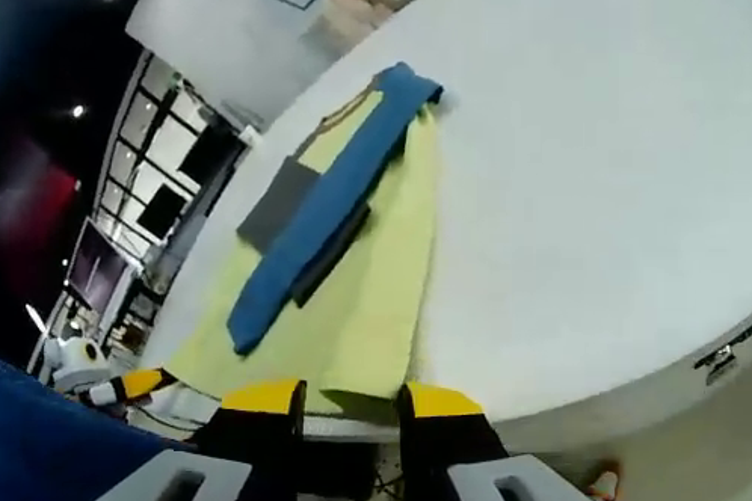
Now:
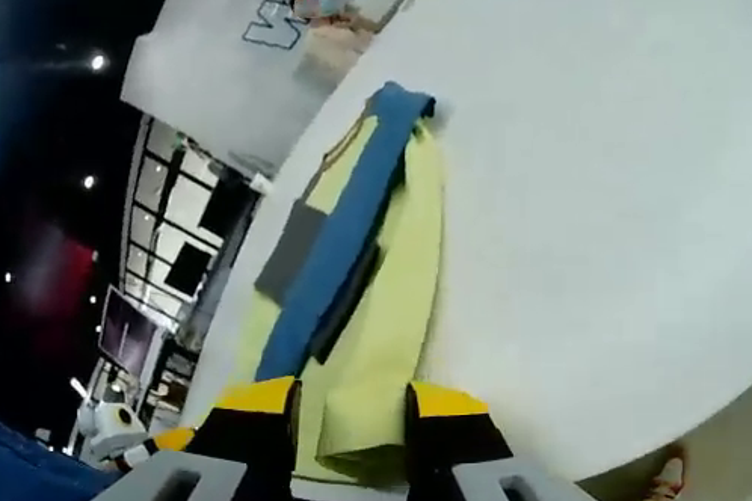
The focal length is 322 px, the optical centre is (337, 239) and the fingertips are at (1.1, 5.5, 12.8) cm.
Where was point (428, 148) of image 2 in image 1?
[430, 131]
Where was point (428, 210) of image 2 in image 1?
[425, 186]
